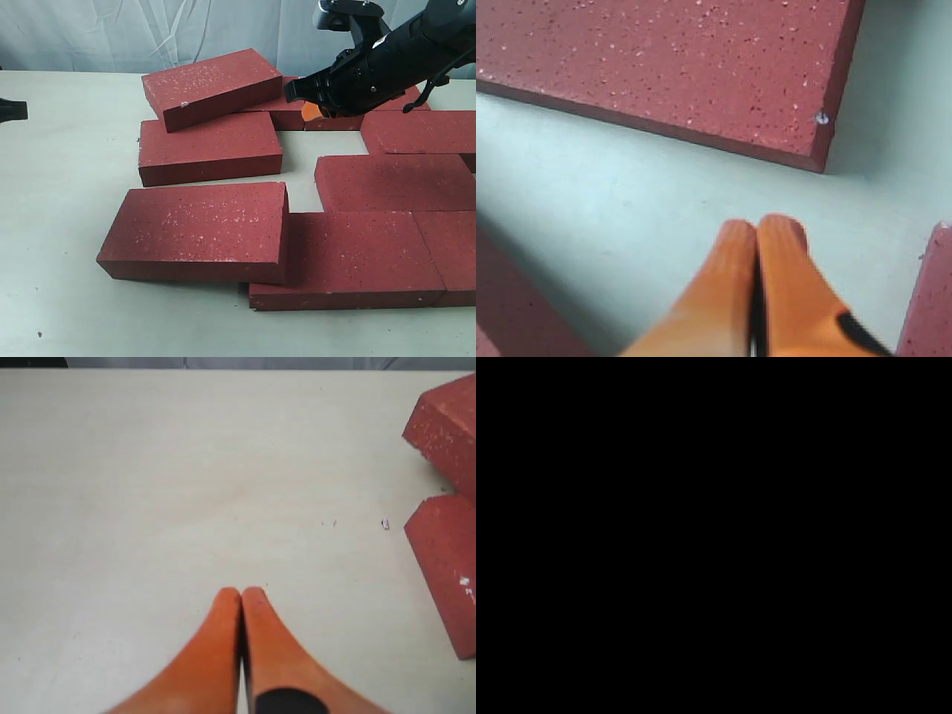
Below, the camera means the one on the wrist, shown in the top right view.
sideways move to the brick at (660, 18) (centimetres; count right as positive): -4.7
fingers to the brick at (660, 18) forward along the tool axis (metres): 0.177
